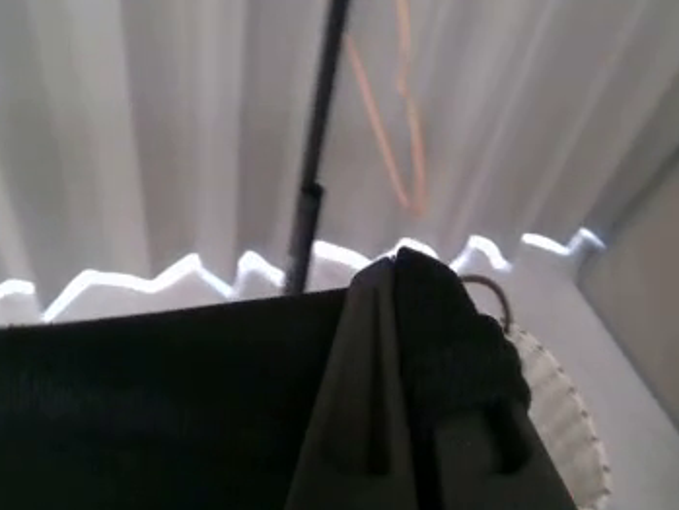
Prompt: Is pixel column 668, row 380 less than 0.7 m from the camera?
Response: No.

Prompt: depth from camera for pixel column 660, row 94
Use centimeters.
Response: About 147 cm.

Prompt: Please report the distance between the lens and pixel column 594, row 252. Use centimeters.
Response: It's 180 cm away.

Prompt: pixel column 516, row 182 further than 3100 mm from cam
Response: No.

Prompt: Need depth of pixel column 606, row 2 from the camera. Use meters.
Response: I'd say 1.26 m.

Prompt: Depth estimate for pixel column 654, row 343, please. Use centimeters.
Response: About 162 cm from the camera.

